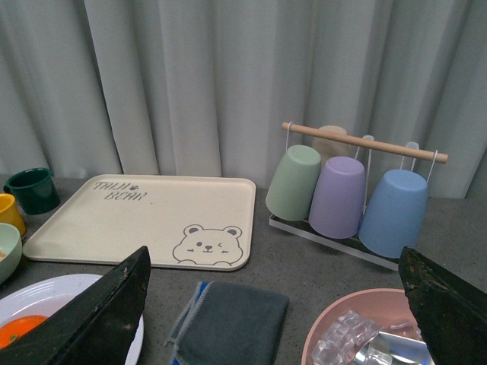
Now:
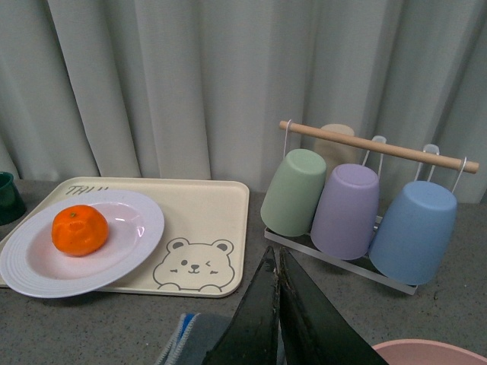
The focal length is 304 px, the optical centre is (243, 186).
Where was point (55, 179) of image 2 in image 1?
[83, 176]
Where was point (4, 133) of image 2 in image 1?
[41, 135]
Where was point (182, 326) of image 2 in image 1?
[199, 290]
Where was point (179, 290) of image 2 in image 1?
[195, 264]
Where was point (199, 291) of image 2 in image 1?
[212, 266]
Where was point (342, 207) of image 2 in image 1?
[333, 191]
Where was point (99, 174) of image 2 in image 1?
[122, 172]
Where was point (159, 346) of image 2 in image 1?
[180, 307]
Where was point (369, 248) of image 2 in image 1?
[358, 229]
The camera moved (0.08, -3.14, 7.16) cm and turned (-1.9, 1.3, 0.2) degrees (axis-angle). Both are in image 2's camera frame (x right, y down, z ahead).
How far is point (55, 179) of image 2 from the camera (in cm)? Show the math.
In image 1: (83, 176)
Lens distortion: small
Without the rotation = (83, 176) rotated by (1.9, -1.3, -0.2) degrees = (74, 166)
Shift in x = 74 − 55 = 19 px
Pixels from centre = 74 − 243 = -169 px
Depth = (focal length × move right − pixels from centre × move ahead) / shift = (304 × 0.08 − (-169) × 7.16) / 19 = (24.32 − (-1210.04)) / 19 = 1234.36 / 19 = 65.0 cm
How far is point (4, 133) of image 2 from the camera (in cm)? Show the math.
In image 1: (41, 135)
Lens distortion: small
Without the rotation = (41, 135) rotated by (1.9, -1.3, -0.2) degrees = (29, 124)
Shift in x = 29 − 4 = 25 px
Pixels from centre = 29 − 243 = -214 px
Depth = (focal length × move right − pixels from centre × move ahead) / shift = (304 × 0.08 − (-214) × 7.16) / 25 = (24.32 − (-1532.24)) / 25 = 1556.56 / 25 = 62.3 cm
